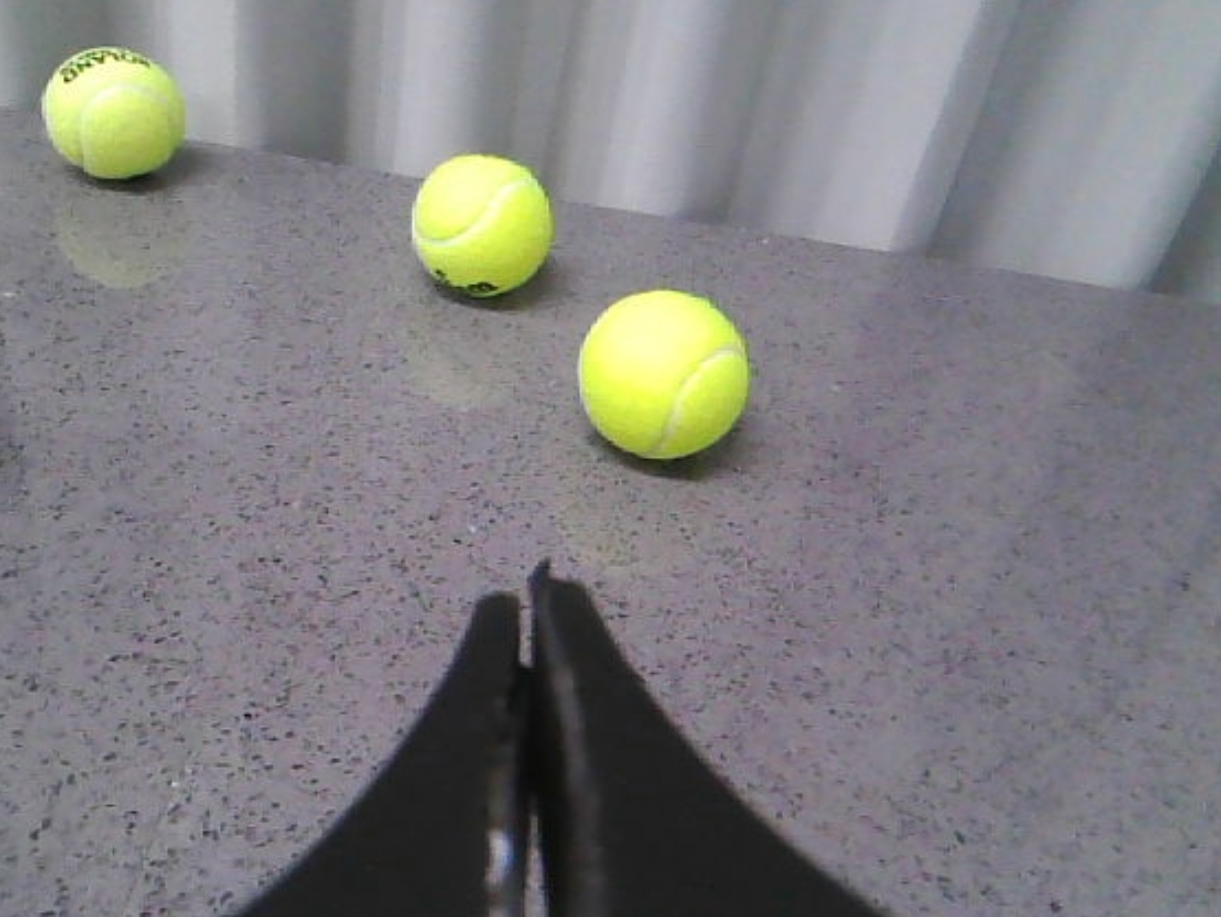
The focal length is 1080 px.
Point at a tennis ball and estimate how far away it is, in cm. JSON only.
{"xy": [111, 104], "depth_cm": 53.8}
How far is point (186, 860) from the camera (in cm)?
26.8
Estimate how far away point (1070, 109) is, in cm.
62.4
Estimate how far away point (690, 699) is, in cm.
33.3
